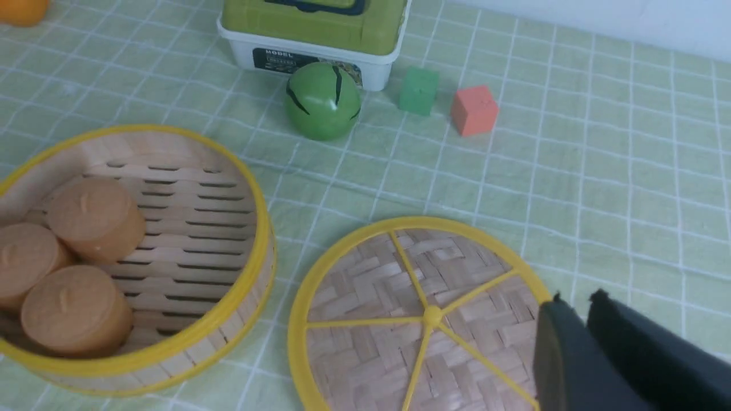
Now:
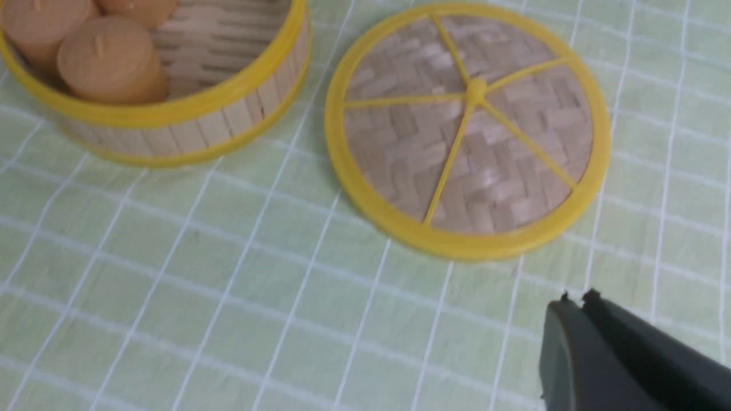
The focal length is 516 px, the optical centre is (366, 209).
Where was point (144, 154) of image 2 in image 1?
[105, 392]
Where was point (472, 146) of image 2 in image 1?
[432, 370]
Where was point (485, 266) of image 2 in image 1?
out of view
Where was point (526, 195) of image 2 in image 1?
out of view
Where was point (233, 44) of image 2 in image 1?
[201, 268]
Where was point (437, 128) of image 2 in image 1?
[398, 351]
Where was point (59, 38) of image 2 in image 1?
[27, 288]
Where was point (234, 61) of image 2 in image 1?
[199, 291]
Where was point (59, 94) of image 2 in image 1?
[24, 351]
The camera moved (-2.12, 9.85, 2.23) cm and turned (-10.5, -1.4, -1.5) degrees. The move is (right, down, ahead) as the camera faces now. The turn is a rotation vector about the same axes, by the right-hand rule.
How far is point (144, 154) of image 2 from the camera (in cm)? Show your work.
Same point in image 1: (105, 392)
Lens distortion: small
With the camera's turn undone = (105, 392) rotated by (10.5, 1.4, 1.5) degrees = (129, 283)
Disparity in y = 283 - 154 = 129 px
Pixels from centre = 283 - 209 = 74 px
Depth = (focal length × move down - pixels from centre × move ahead) / disparity = (516 × 9.85 - 74 × 2.23) / 129 = (5082.6 - 165.02) / 129 = 4917.58 / 129 = 38.1 cm
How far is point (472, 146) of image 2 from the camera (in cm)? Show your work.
Same point in image 1: (432, 370)
Lens distortion: small
With the camera's turn undone = (432, 370) rotated by (10.5, 1.4, 1.5) degrees = (439, 273)
Disparity in y = 273 - 146 = 127 px
Pixels from centre = 273 - 209 = 64 px
Depth = (focal length × move down - pixels from centre × move ahead) / disparity = (516 × 9.85 - 64 × 2.23) / 127 = (5082.6 - 142.72) / 127 = 4939.88 / 127 = 38.9 cm
